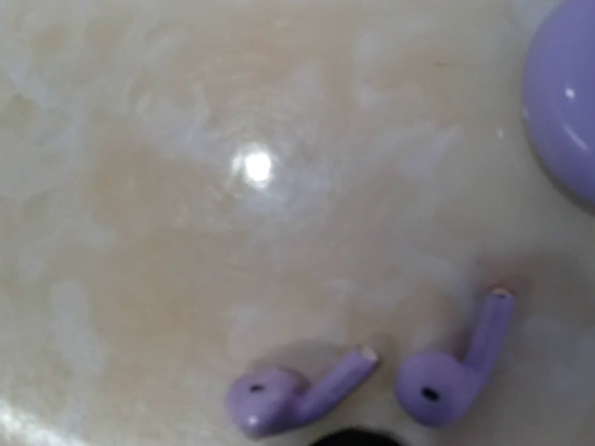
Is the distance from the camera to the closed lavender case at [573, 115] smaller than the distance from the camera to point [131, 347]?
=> Yes
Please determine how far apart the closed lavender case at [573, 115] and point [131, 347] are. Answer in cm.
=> 10.9
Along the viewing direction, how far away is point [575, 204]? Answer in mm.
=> 102
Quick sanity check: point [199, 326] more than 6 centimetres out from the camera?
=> Yes
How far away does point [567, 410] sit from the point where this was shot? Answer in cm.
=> 10.0
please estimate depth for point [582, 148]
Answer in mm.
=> 87
